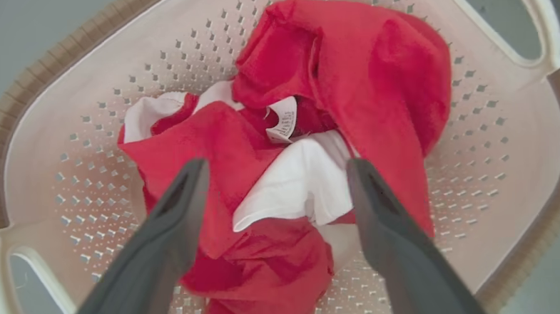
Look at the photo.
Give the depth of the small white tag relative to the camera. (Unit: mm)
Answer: 259 mm
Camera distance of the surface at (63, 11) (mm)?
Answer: 322 mm
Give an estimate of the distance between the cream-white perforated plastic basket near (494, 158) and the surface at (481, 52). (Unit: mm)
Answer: 71 mm
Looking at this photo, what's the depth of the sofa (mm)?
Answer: I can't tell, because I don't see any sofa.
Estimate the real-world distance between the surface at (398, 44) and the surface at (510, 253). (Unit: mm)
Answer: 142 mm
